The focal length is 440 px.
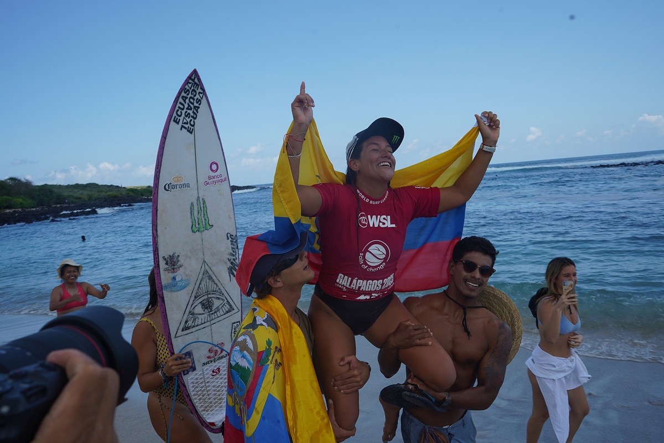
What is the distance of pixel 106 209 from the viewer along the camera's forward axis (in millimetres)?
47781

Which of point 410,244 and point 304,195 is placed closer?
point 304,195

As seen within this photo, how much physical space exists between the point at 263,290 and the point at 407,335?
0.99 m

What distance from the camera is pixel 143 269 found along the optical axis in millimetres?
14258

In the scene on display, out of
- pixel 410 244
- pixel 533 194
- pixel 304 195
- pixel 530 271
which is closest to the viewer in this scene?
pixel 304 195

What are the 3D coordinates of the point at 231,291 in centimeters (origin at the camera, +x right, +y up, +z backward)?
(-101, -70, -438)

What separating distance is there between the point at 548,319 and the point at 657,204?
17.6 meters

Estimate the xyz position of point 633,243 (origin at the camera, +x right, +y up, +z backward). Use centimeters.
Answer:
(820, -60, -1196)

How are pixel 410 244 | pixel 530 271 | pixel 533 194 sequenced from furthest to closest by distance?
pixel 533 194 > pixel 530 271 > pixel 410 244

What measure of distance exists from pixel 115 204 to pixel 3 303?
45530 millimetres

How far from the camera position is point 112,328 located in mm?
1314

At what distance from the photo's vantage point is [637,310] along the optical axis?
760 centimetres

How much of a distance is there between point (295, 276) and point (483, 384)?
1506 millimetres

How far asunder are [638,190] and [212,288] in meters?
25.3

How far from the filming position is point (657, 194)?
20.5m

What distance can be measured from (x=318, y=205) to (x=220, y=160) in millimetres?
2028

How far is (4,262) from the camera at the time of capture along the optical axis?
59.2ft

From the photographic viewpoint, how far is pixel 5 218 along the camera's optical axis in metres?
37.9

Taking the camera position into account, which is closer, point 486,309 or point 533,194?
point 486,309

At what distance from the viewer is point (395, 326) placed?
10.2 ft

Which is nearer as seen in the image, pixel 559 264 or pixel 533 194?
pixel 559 264

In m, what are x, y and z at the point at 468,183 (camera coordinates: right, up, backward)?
(1.08, 0.31, -3.49)

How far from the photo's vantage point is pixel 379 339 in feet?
10.4
